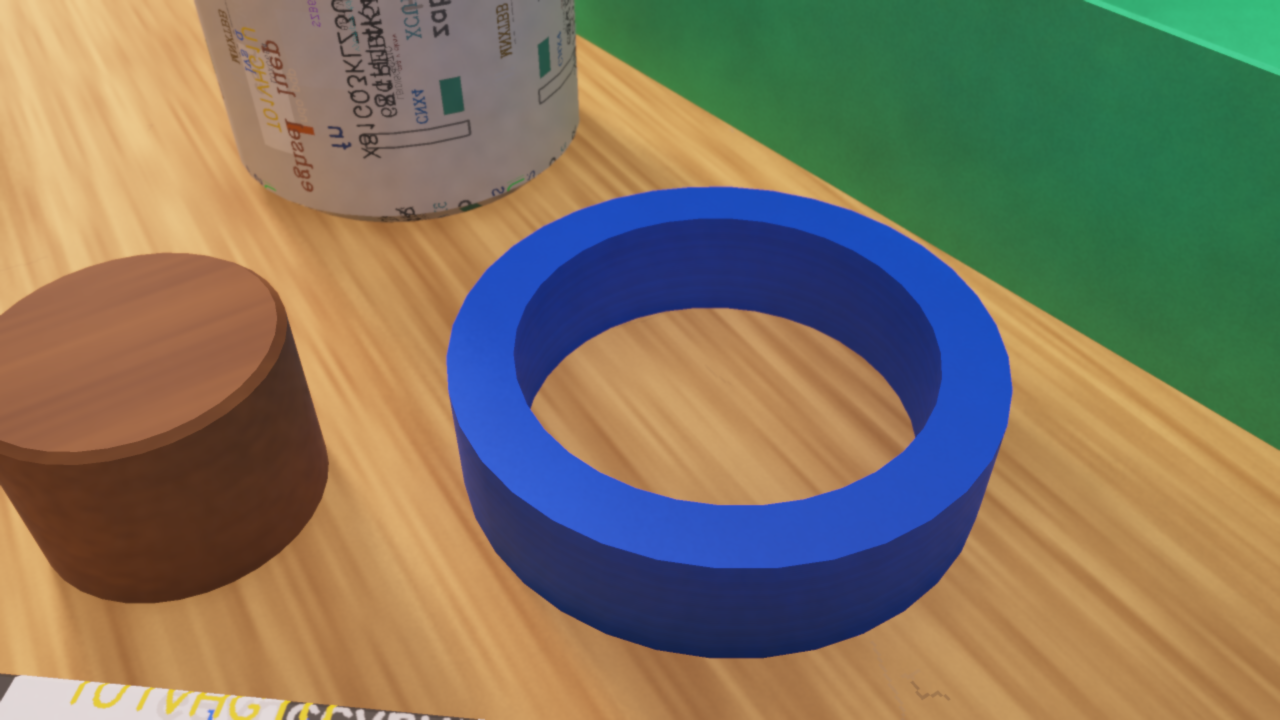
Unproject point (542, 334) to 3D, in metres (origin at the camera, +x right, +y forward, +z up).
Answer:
(-0.019, 0.210, 0.005)

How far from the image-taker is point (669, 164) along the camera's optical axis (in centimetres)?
27.8

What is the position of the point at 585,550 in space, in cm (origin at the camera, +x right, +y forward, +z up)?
(-0.8, 16.1, -2.9)

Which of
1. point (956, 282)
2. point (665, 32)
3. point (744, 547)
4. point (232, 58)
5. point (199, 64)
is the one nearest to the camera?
point (744, 547)

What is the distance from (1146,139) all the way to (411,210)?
0.157m

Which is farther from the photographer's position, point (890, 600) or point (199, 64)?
point (199, 64)

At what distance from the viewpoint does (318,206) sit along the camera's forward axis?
0.252m

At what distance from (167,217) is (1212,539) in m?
0.239

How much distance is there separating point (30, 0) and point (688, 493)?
30.0cm

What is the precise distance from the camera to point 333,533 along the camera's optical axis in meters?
0.189

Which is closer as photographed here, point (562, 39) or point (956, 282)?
point (956, 282)

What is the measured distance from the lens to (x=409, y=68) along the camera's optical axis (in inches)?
8.92

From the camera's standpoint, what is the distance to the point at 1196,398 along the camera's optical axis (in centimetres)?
21.3

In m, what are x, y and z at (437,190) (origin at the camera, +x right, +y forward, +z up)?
(-0.047, 0.248, 0.040)

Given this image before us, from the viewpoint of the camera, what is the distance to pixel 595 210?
0.724ft

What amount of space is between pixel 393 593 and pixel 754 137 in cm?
16.3

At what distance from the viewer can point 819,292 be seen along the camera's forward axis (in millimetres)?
223

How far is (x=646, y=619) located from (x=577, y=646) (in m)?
0.014

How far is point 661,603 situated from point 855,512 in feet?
0.107

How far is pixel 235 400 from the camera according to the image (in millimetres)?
162

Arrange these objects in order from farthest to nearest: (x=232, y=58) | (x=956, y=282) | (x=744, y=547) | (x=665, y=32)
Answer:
(x=665, y=32) > (x=232, y=58) > (x=956, y=282) > (x=744, y=547)

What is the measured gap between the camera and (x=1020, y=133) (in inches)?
8.60
